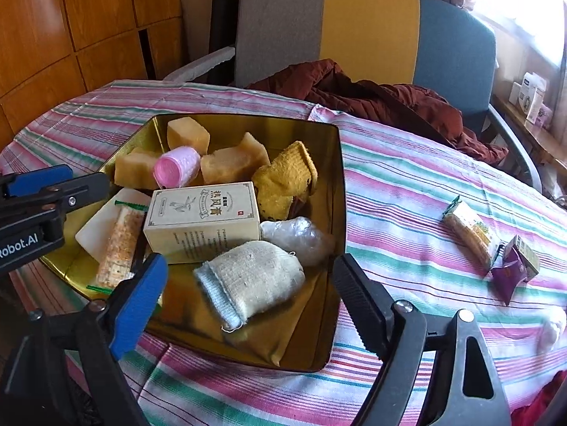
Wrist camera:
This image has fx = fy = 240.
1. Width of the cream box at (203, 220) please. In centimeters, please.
around 5.7 centimeters
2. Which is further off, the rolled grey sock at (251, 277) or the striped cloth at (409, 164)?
the striped cloth
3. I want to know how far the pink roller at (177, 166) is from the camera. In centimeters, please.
around 23.9 centimeters
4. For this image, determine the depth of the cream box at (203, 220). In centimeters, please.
around 19.2 centimeters
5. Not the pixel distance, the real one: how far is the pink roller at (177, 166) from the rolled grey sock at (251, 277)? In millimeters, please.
around 136 millimeters
